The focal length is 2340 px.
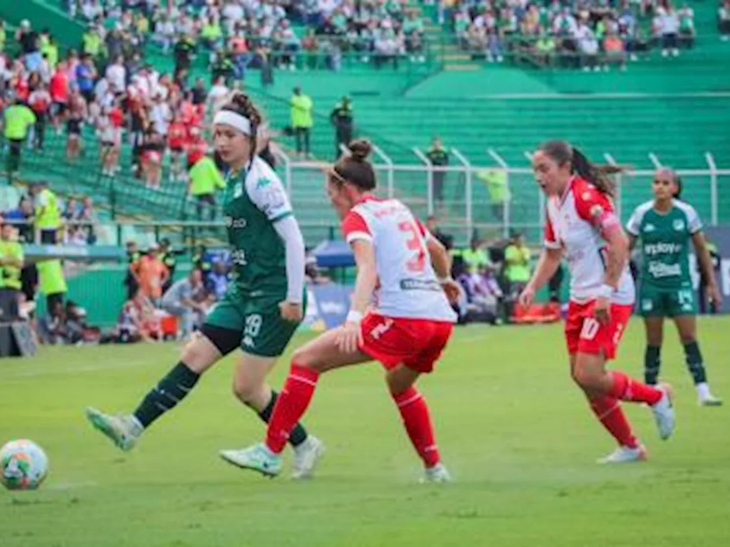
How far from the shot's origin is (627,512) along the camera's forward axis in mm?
11976

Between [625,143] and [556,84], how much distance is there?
3.81m

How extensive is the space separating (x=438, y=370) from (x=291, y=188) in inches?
654

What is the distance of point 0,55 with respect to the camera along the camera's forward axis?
46.4 meters

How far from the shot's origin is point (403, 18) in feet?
194

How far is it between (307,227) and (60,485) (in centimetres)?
3113

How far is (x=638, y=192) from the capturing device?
4825 cm

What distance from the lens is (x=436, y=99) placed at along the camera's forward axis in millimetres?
57197

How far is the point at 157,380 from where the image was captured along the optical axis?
2713 centimetres

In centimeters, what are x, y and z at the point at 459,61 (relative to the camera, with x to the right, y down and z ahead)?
(240, -540, 5954)

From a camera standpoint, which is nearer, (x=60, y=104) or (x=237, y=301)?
(x=237, y=301)

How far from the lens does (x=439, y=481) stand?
14120 mm

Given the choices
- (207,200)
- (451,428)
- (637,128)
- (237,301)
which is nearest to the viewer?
(237,301)

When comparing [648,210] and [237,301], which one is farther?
[648,210]

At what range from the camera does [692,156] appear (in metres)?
55.9

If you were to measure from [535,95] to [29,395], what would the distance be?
3490 cm

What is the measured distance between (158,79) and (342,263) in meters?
7.93

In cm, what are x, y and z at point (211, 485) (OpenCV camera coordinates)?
(-94, 130, 1434)

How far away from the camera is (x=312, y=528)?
11491 millimetres

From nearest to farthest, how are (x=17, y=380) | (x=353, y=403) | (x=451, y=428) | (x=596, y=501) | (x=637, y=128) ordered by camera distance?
(x=596, y=501)
(x=451, y=428)
(x=353, y=403)
(x=17, y=380)
(x=637, y=128)

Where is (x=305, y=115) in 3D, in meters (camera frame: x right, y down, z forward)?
(-1.28, -3.42, 50.59)

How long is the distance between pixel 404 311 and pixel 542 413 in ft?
23.0

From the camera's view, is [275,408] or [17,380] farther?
[17,380]
